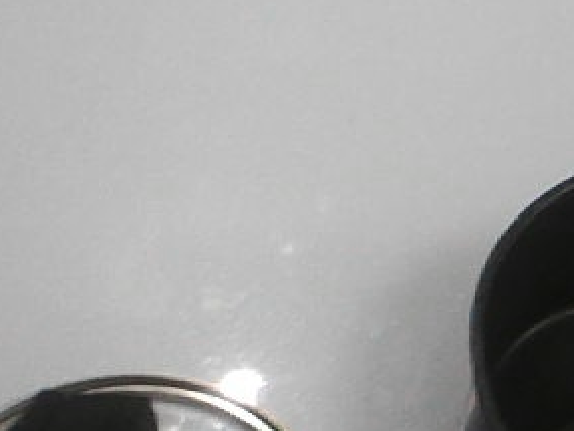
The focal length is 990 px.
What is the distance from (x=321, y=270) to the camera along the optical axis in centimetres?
44.0

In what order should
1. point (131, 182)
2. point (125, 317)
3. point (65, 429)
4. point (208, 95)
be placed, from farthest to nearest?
1. point (208, 95)
2. point (131, 182)
3. point (125, 317)
4. point (65, 429)

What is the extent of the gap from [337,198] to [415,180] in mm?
39

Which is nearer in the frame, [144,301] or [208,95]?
[144,301]

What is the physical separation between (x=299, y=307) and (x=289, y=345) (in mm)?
20

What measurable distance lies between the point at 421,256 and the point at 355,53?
0.14 metres

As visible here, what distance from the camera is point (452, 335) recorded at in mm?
414

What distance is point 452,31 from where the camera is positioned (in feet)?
1.75

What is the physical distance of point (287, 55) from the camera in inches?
20.77

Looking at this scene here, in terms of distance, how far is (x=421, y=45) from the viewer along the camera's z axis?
52.9cm

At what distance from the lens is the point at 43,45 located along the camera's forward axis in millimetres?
539

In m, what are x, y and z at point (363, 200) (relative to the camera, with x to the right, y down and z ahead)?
(0.036, -0.007, 0.464)

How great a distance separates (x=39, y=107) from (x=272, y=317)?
0.567 feet

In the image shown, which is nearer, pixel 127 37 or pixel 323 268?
pixel 323 268

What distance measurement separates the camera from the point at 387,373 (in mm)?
404

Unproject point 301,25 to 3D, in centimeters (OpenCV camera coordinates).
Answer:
(0.8, -10.3, 54.2)

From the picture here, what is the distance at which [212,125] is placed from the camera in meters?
0.50

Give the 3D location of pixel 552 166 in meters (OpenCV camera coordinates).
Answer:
(0.130, -0.024, 0.472)

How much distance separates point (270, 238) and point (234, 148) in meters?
0.06

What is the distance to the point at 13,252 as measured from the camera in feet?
1.50

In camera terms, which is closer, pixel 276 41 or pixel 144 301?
pixel 144 301

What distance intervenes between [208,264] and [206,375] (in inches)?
2.21

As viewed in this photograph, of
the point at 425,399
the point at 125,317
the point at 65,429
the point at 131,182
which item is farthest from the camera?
the point at 131,182
